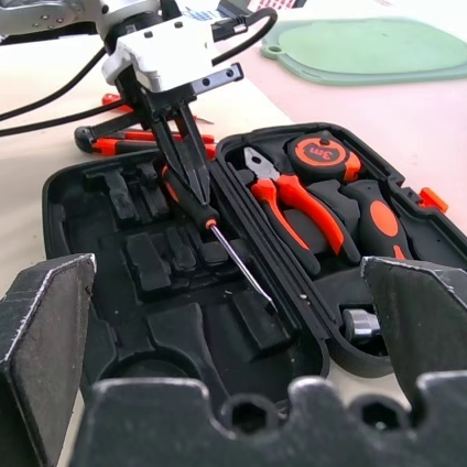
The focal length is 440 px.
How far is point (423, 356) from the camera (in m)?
0.08
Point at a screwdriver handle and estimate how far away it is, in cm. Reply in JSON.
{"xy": [383, 236], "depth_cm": 31.5}
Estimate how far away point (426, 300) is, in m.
0.08
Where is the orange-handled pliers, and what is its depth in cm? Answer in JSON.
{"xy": [273, 186], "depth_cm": 34.8}
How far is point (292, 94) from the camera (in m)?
0.52
